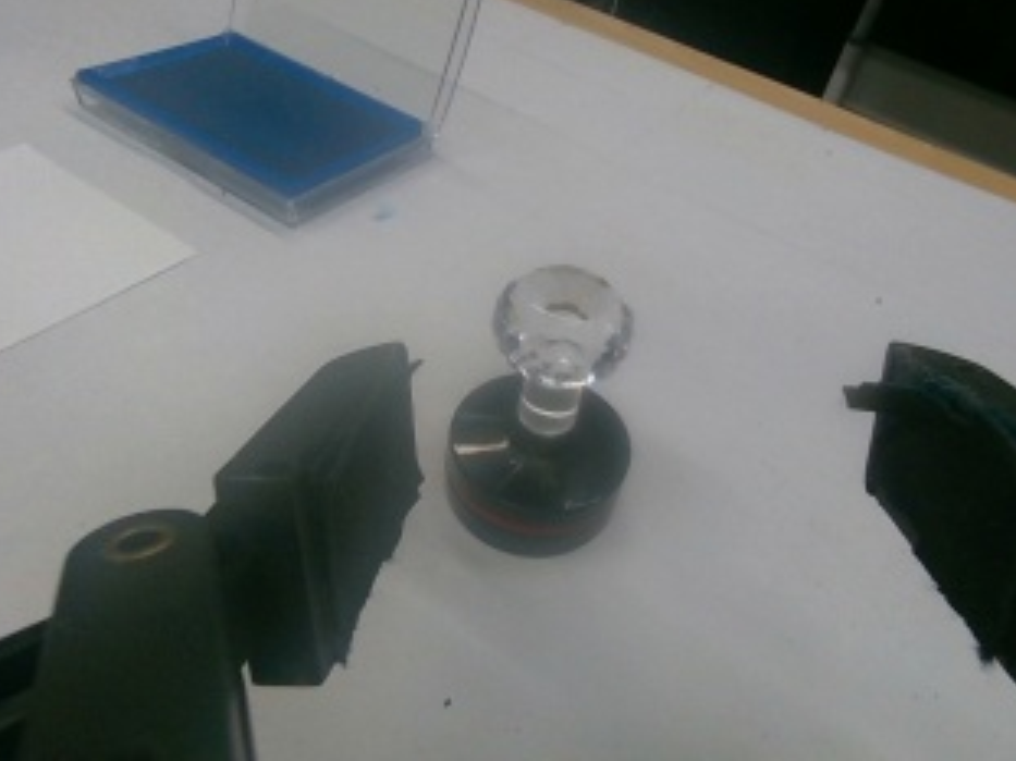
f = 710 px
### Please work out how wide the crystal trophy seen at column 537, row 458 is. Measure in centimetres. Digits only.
4.7

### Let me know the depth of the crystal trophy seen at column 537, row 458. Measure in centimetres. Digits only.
19.5

